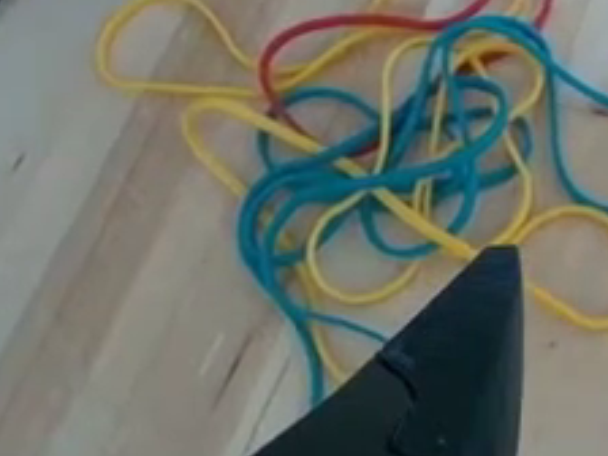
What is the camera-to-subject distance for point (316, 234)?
0.238 meters

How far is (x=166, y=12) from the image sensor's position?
28.4 centimetres

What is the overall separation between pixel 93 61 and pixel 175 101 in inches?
1.31

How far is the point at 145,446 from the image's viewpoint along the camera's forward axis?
0.232 m

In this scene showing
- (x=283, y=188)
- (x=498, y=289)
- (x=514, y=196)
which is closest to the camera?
(x=498, y=289)

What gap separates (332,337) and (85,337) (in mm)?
66

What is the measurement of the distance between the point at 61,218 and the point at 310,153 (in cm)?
7.2

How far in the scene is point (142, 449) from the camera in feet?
0.761

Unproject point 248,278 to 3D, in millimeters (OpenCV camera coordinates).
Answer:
(-13, 13, 240)

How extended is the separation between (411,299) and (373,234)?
0.021 metres

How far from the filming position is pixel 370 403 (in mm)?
69

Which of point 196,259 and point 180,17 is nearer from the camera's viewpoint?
point 196,259

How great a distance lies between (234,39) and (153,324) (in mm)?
87

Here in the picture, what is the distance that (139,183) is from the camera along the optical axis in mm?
262

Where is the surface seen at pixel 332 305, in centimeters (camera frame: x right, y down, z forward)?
(0.8, 1.9, 22.9)

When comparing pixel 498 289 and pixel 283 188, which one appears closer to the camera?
pixel 498 289

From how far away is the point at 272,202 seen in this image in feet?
0.807

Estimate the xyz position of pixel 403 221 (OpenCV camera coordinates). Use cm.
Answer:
(2.6, -0.2, 23.2)

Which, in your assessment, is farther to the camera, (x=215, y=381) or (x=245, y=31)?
(x=245, y=31)

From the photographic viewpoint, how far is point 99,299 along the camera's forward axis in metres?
0.252

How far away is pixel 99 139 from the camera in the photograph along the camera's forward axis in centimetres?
27.3

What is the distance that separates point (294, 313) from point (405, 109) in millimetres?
62

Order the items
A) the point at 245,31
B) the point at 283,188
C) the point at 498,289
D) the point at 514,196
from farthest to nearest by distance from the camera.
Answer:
the point at 245,31 → the point at 283,188 → the point at 514,196 → the point at 498,289
